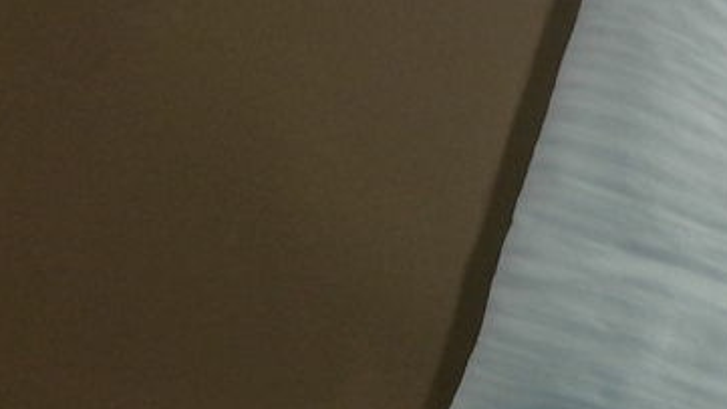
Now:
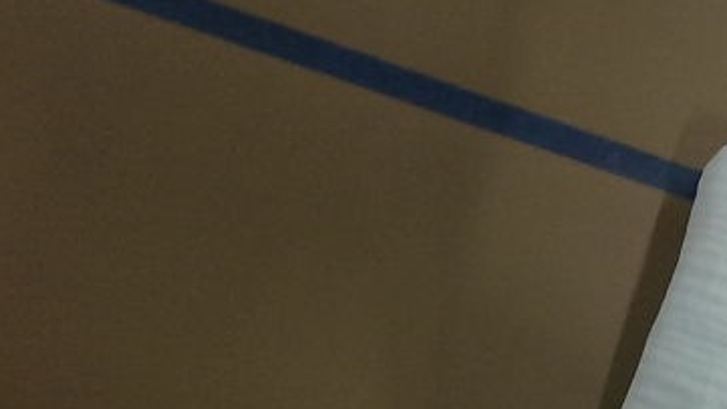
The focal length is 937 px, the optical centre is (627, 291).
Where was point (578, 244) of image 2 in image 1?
out of view
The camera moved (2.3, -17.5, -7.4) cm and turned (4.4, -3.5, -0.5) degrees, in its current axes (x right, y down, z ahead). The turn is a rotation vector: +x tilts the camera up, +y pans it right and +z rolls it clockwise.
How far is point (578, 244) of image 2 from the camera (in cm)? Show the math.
In image 1: out of view, so can't triangulate
Estimated depth ≈ 28.0 cm
